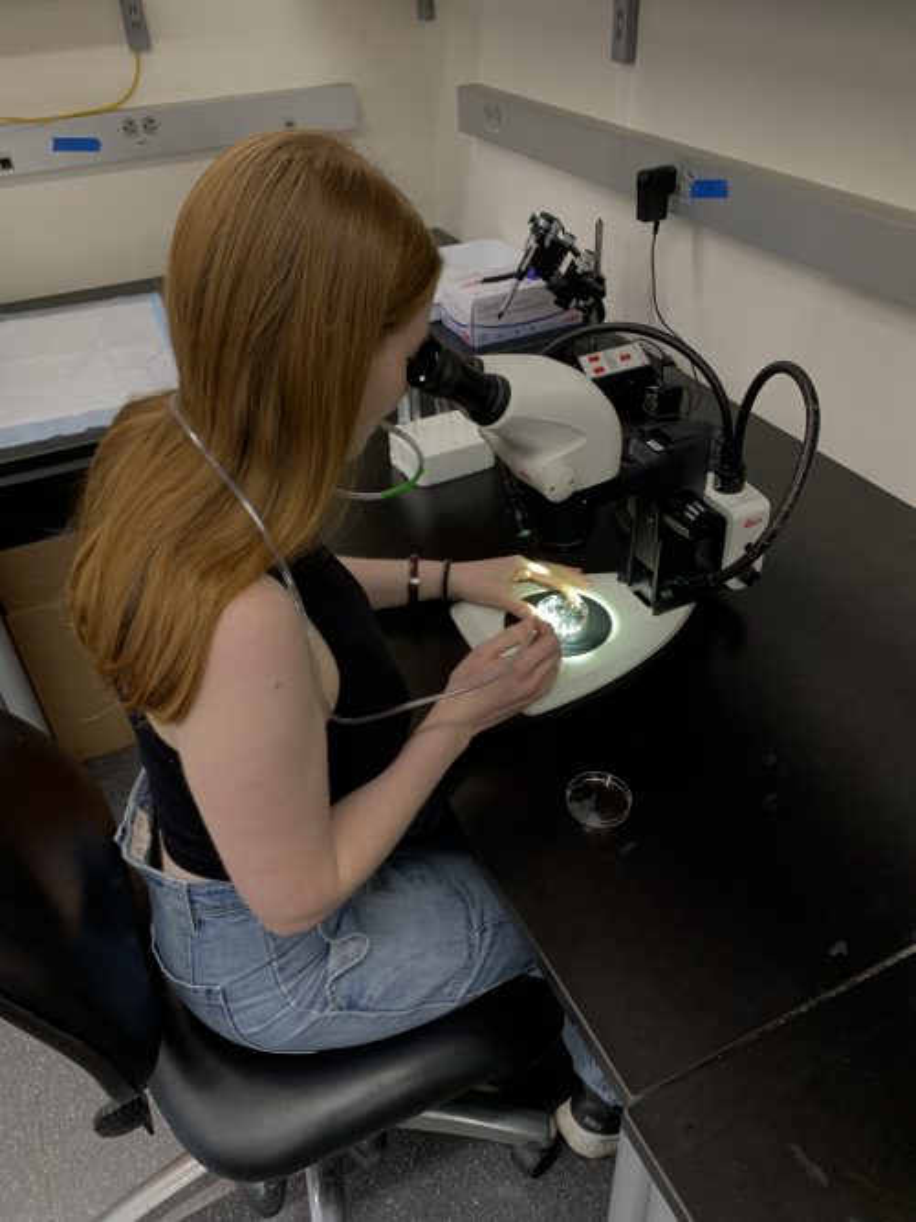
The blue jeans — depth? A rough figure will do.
1.3 m
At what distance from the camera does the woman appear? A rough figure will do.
1.1 m
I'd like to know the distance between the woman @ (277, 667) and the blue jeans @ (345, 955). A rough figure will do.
0.4 m
